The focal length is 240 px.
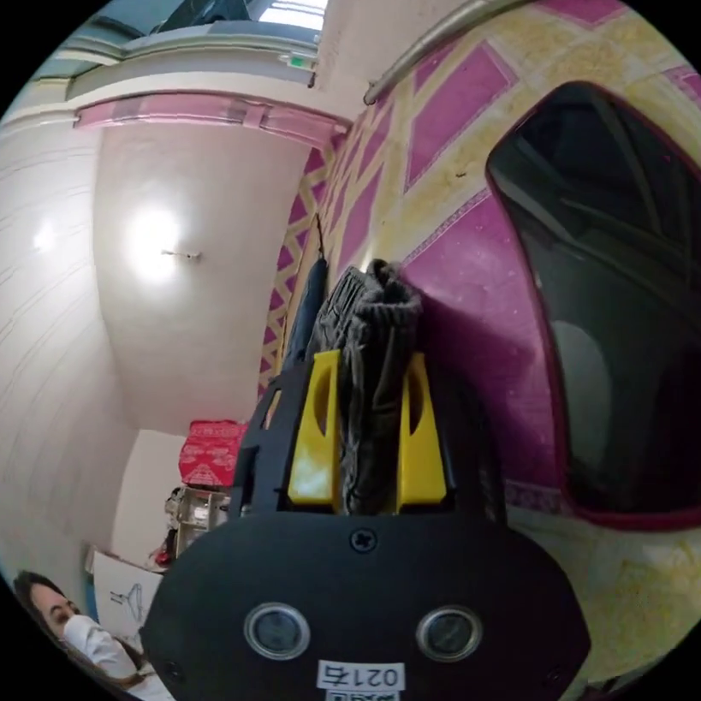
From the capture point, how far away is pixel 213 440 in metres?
3.31

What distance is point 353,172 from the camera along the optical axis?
726 millimetres

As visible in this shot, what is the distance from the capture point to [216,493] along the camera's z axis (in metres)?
3.03

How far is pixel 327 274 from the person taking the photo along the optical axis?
28.12 inches
